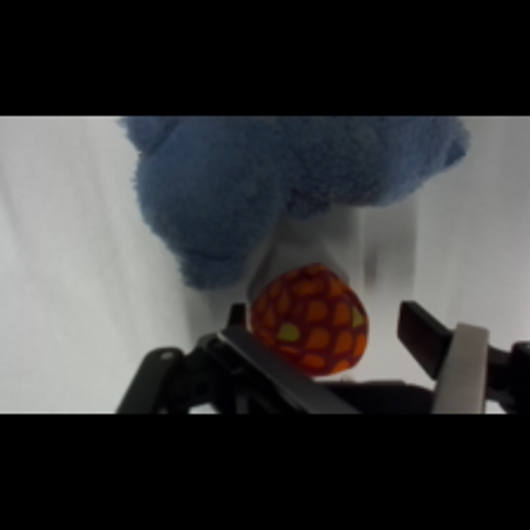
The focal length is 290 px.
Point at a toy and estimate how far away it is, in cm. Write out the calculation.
Location: (311, 318)
Edges: (273, 282), (355, 364)
Span in pixels = sqrt((355 - 273)**2 + (364 - 282)**2) = 116 px
Real span ~ 6.2 cm
Depth = focal length * real span / span in pixels = 290 * 6.2 / 116 = 15.5 cm
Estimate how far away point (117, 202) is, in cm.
17.6
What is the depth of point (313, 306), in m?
0.146
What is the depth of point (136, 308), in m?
0.194
